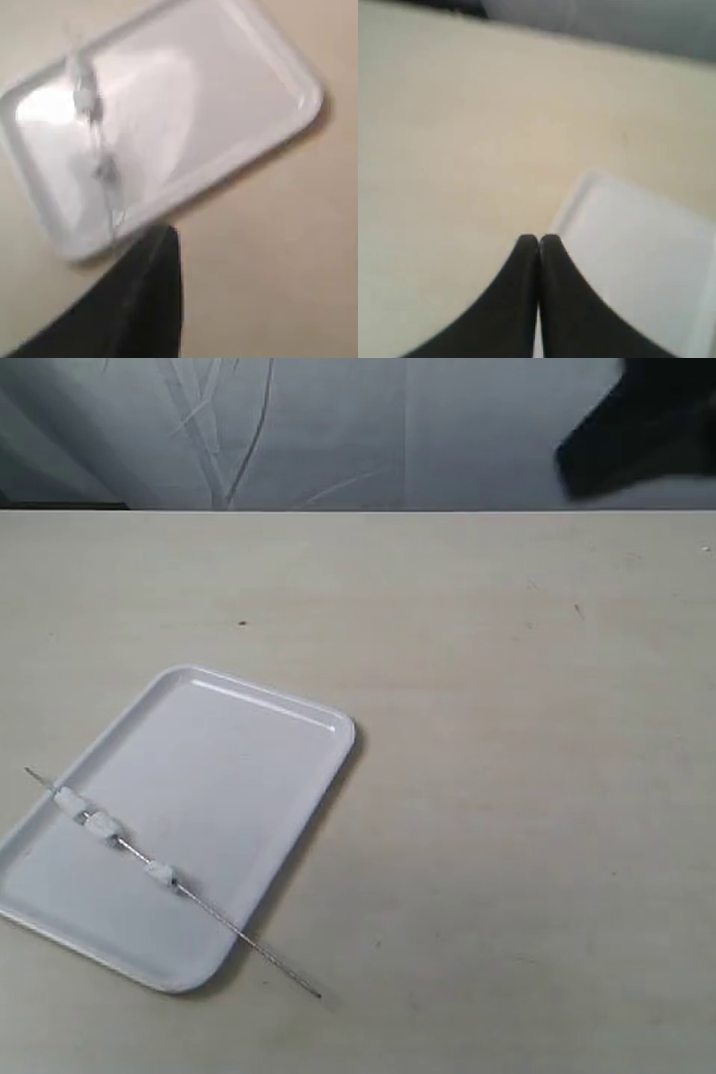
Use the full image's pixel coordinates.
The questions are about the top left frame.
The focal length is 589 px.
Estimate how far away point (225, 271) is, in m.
0.443
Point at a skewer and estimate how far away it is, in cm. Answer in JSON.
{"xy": [111, 207], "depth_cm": 48.2}
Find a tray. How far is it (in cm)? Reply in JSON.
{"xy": [242, 80], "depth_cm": 50.7}
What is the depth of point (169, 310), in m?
0.106
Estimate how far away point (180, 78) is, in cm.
52.1
